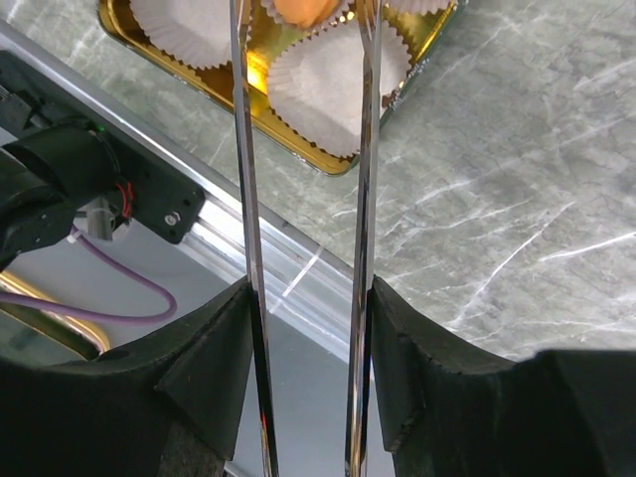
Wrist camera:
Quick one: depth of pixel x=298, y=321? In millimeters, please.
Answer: 380
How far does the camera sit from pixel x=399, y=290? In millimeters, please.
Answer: 330
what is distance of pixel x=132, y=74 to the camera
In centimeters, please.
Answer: 29.2
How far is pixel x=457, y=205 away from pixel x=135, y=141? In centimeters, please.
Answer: 26.0
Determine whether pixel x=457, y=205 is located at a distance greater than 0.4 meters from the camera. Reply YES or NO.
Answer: NO
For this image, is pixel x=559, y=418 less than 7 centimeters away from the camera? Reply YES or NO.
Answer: YES
